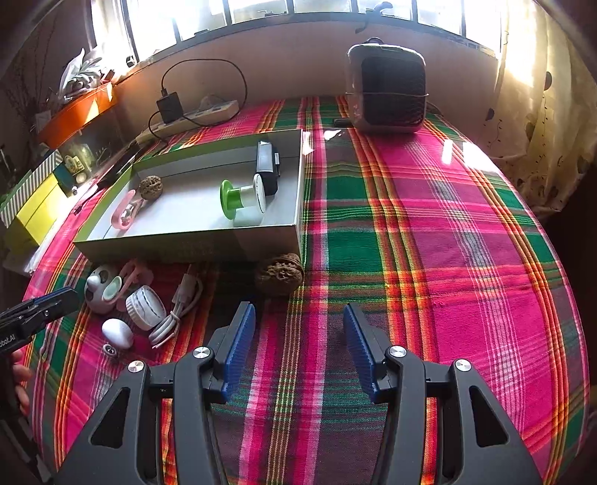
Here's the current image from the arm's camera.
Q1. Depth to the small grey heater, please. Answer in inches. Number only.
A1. 8.9

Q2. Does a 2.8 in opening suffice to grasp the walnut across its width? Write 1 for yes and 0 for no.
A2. 1

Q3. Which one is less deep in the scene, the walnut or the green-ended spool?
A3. walnut

